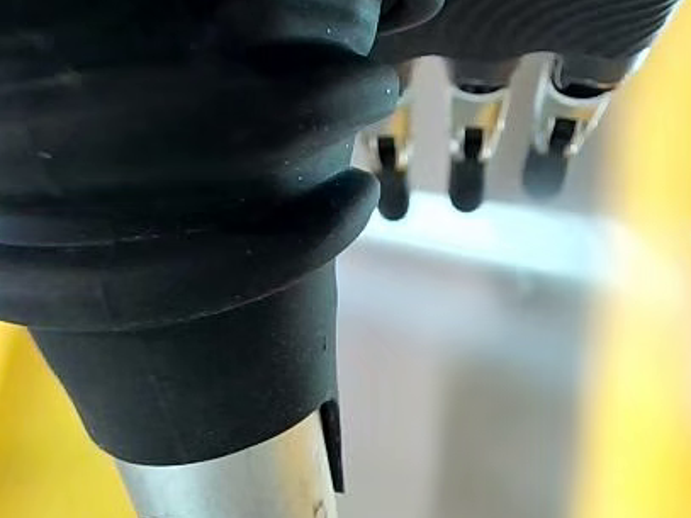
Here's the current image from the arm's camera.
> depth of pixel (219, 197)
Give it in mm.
Depth: 62 millimeters.
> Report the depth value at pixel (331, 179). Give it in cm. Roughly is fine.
7 centimeters from the camera.
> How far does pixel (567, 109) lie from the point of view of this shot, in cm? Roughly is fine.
Its depth is about 15 centimeters.
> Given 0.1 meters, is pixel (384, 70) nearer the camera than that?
Yes
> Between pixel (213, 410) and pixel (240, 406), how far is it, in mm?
That's roughly 4 millimeters.
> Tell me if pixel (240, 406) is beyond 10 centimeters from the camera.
No
